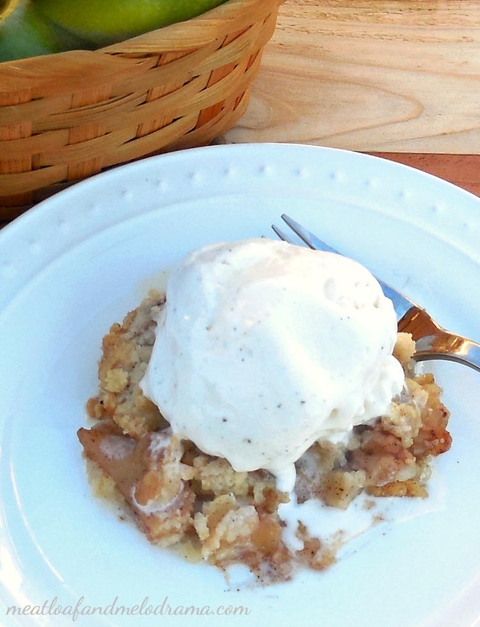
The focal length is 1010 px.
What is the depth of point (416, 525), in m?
0.281
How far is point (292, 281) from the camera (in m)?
0.272
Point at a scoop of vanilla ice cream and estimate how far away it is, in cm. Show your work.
Position in the image: (271, 352)
Endpoints: (148, 367), (396, 333)
Size in pixels = sqrt((396 - 148)**2 + (367 - 333)**2) = 250 px
True size ~ 6.7 cm
Distance = focal length * true size / size in pixels = 1010 * 6.7 / 250 = 27.1 cm
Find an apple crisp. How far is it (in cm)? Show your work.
Position in the image: (226, 494)
Endpoints: (83, 448), (429, 476)
Size in pixels = sqrt((429 - 83)**2 + (476 - 448)**2) = 347 px
True size ~ 9.7 cm
Distance = focal length * true size / size in pixels = 1010 * 9.7 / 347 = 28.2 cm
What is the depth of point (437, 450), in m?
0.290
